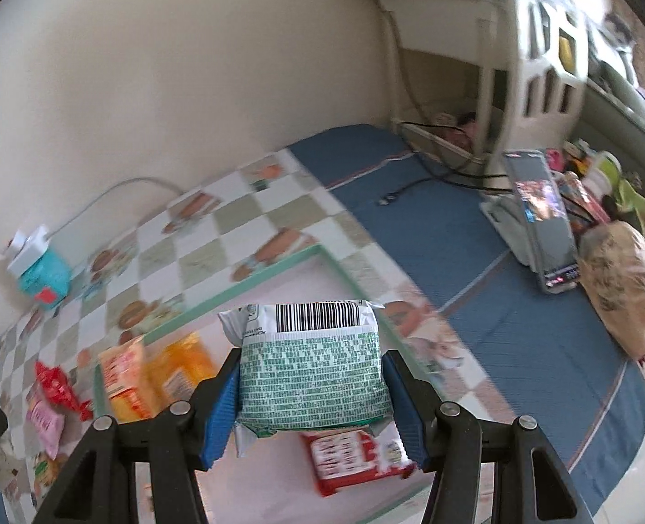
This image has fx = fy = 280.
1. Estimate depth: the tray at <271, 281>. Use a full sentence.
Looking through the camera, the tray at <271, 281> is about 10.9 in away.
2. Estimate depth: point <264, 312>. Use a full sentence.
Looking through the camera, point <264, 312> is about 4.1 in away.
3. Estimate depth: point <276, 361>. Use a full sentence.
Looking through the camera, point <276, 361> is about 3.8 in away.
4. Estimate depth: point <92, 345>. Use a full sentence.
Looking through the camera, point <92, 345> is about 10.5 in away.
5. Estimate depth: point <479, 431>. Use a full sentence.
Looking through the camera, point <479, 431> is about 2.3 in away.
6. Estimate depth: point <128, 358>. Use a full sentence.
Looking through the camera, point <128, 358> is about 8.1 in away.
